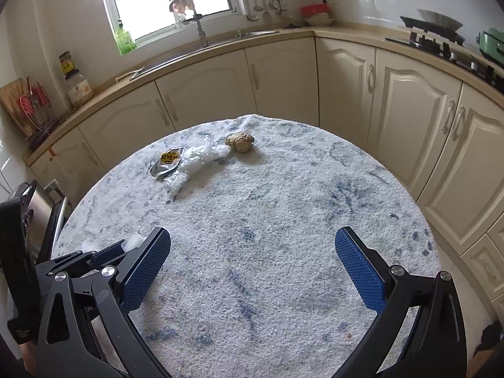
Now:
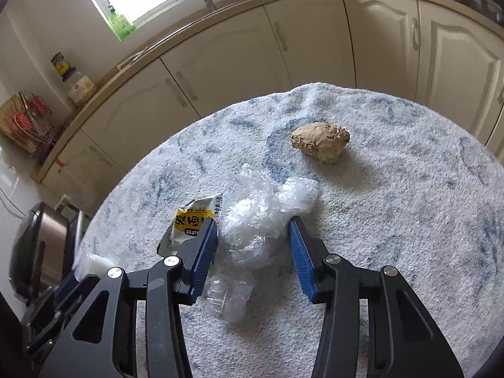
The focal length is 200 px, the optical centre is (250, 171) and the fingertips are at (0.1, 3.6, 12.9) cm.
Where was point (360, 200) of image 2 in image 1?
[253, 168]
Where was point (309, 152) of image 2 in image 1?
[232, 146]
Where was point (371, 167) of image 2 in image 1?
[264, 155]
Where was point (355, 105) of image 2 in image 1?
[269, 127]
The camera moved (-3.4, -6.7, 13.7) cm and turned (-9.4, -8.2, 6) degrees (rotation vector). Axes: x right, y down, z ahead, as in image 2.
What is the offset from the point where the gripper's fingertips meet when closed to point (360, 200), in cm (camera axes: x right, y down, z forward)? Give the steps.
In image 1: (253, 168)
Lens distortion: too large to triangulate
Estimated depth ≈ 11.5 cm
Right of the camera ≈ 7.1 cm
Down from the camera ≈ 1.9 cm
From the fingertips = (right, down, depth) − fingertips = (7.1, 1.9, 11.5) − (0.1, 3.6, 12.9) = (7.0, -1.7, -1.4) cm
If I closed now, would that point be between the fingertips? no
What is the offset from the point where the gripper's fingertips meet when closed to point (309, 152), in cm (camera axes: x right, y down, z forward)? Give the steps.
In image 1: (232, 146)
Lens distortion: small
Corrected for the turn = (232, 146) rotated by (9.4, 8.2, -6) degrees = (256, 112)
Disparity in x = 256 − 309 = -53 px
Pixels from centre = 256 − 250 = 6 px
Depth = (focal length × move right − pixels from centre × move ahead) ÷ disparity = (200 × (-3.4) − 6 × 13.7) ÷ (-53) = (-680 − 82.2) ÷ (-53) = -762.2 ÷ (-53) = 14.4 cm
Right of the camera ≈ 4.4 cm
Down from the camera ≈ -1.4 cm
From the fingertips = (right, down, depth) − fingertips = (4.4, -1.4, 14.4) − (0.1, 3.6, 12.9) = (4.3, -5.0, 1.5) cm
If I closed now, would that point be between the fingertips? no
